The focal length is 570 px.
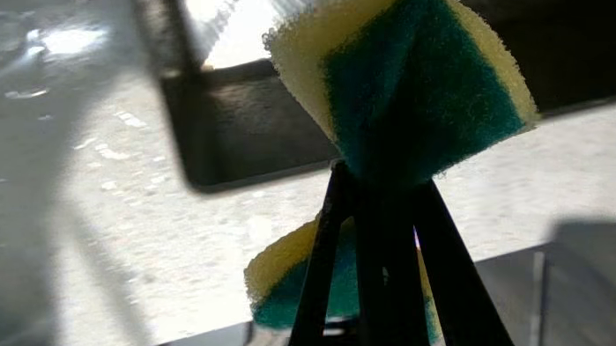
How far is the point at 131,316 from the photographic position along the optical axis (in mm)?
368

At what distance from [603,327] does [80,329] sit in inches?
29.75

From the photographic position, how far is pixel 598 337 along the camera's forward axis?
2.752 ft

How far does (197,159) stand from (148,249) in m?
0.068

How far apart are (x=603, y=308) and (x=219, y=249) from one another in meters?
0.687

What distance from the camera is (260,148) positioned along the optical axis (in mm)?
400

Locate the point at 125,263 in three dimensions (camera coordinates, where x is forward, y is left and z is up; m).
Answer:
(0.353, 0.113, -0.056)

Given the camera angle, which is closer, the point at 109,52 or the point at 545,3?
the point at 109,52

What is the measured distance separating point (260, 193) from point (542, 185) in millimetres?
198

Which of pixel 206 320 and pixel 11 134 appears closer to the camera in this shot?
pixel 11 134

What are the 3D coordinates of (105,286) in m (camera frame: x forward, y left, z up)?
(0.356, 0.127, -0.071)

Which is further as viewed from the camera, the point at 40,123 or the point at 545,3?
the point at 545,3

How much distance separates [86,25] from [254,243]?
0.159m

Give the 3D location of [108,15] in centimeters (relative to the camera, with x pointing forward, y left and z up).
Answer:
(29.8, 10.2, 8.0)

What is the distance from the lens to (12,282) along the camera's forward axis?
343 millimetres

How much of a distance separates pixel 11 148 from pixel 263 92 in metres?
0.232

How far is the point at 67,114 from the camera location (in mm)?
312

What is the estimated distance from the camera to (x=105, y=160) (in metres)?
0.326

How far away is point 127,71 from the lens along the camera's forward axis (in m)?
0.310

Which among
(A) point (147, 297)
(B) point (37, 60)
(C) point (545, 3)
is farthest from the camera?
(C) point (545, 3)

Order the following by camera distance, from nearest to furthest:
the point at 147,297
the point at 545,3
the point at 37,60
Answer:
1. the point at 37,60
2. the point at 147,297
3. the point at 545,3

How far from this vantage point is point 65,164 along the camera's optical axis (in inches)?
12.66

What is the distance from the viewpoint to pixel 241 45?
53.2cm
